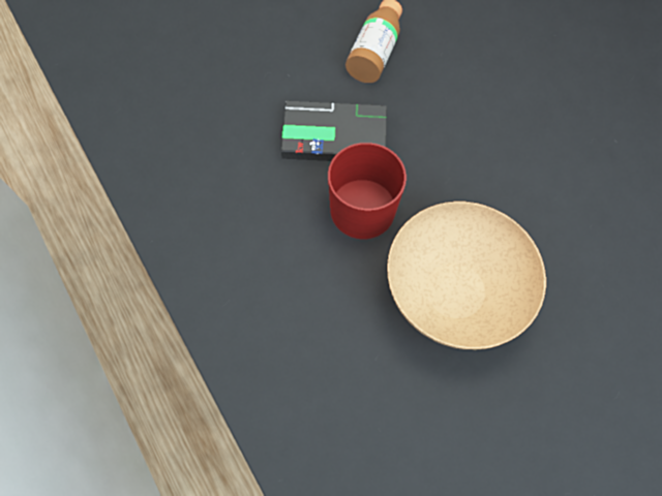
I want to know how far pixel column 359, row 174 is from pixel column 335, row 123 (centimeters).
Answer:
7.9 centimeters.
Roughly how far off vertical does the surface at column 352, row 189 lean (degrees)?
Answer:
90 degrees.
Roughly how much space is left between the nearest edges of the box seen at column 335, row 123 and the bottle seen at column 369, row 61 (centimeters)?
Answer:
4.2 centimeters.
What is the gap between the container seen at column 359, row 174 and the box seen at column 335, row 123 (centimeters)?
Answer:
2.6 centimeters.
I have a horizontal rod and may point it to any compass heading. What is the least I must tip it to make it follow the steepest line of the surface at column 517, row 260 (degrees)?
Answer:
52 degrees.
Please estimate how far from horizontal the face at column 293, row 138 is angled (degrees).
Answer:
0 degrees.
